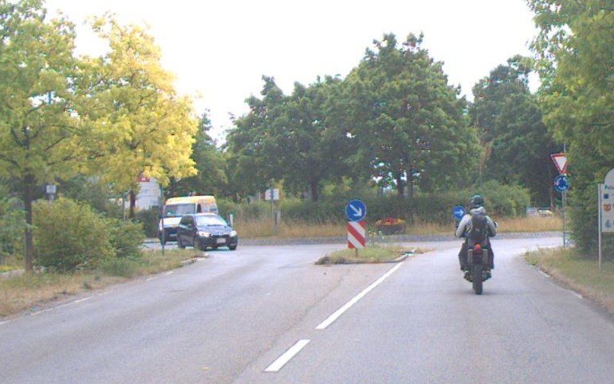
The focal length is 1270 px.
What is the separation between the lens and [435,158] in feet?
200

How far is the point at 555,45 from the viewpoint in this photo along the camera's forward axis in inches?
860

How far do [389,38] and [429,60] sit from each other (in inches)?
92.6

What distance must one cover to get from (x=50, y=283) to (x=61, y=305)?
549 centimetres

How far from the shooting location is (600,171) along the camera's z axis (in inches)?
1358

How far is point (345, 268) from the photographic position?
32955 millimetres

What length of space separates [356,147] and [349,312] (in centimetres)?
5021

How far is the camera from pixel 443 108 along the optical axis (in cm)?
6246

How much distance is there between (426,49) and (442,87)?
7.34 ft

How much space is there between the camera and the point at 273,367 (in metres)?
12.4

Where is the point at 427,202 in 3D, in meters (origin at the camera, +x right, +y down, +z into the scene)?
(5.97, 0.49, 63.25)

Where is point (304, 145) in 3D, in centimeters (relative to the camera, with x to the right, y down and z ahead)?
(-9, -230, 6625)

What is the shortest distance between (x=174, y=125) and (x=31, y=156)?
28.0ft

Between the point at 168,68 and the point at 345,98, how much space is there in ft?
81.1

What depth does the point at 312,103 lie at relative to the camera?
70181mm

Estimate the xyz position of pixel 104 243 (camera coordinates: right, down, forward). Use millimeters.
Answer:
(-5260, 1304, 34463)

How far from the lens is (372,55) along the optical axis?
6472 cm

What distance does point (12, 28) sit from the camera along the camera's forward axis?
22072 mm
